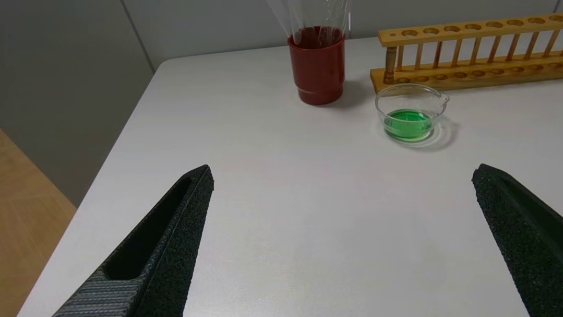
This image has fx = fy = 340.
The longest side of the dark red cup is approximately 10.7 centimeters.
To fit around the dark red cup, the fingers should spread 7.3 centimeters.
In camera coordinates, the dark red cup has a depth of 45.1 centimeters.
